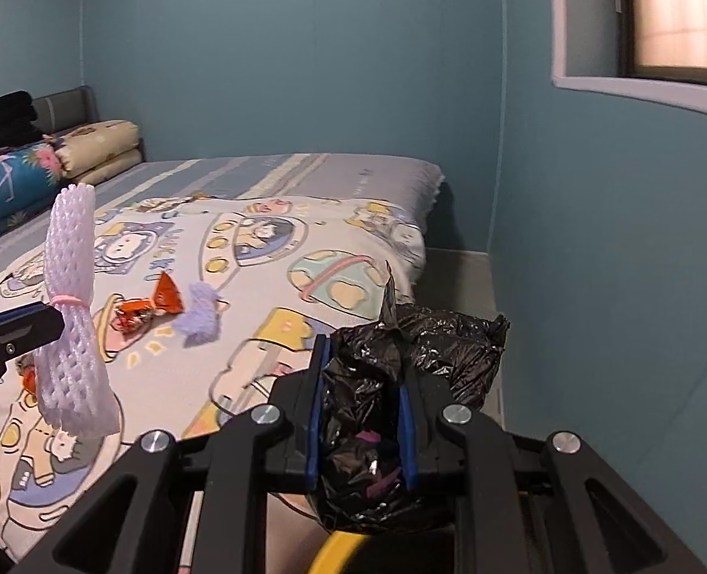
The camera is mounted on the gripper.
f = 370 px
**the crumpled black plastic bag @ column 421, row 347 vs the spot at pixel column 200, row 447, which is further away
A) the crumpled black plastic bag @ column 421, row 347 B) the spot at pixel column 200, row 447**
A)

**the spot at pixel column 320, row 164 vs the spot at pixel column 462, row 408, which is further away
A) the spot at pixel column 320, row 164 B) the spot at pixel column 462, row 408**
A)

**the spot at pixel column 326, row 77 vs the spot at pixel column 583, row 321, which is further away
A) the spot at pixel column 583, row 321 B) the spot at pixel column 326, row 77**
B)

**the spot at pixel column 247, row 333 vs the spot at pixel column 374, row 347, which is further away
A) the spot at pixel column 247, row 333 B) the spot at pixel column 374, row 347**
A)

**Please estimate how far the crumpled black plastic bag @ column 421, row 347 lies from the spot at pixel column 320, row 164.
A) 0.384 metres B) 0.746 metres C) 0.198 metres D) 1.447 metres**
D)

